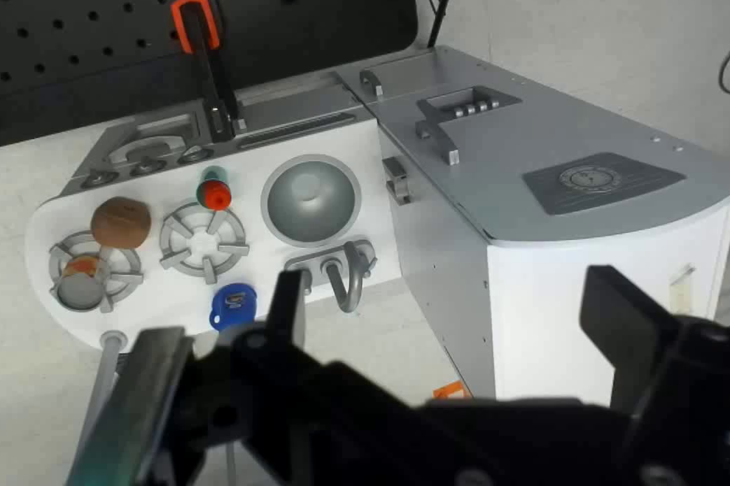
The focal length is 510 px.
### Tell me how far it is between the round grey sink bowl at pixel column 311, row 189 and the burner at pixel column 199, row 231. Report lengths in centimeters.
19.4 centimetres

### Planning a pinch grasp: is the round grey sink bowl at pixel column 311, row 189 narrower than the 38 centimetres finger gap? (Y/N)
Y

